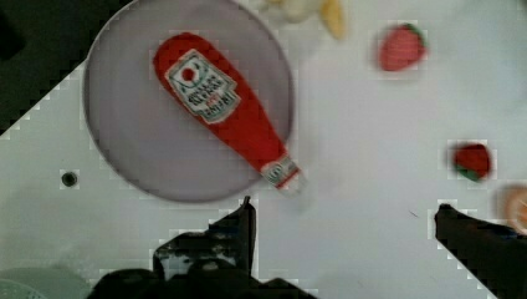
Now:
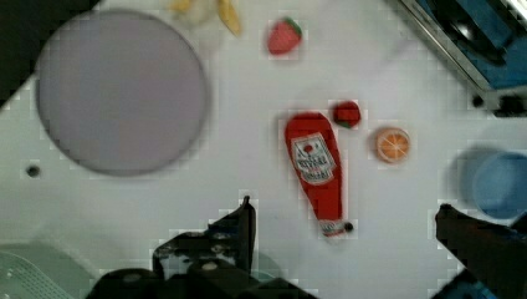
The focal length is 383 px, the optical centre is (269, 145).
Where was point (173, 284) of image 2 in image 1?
on the gripper
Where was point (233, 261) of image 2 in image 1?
on the gripper
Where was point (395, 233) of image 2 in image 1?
[321, 240]
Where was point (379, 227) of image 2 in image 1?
[302, 230]
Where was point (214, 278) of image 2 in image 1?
on the gripper
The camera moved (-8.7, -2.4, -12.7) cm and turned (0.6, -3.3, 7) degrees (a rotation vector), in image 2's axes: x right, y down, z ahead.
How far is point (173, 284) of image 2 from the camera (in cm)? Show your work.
Same point in image 1: it moves with the camera, so can't triangulate
Depth ≈ 10.2 cm
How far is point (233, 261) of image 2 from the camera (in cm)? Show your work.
Same point in image 1: it moves with the camera, so can't triangulate
Depth ≈ 11.0 cm
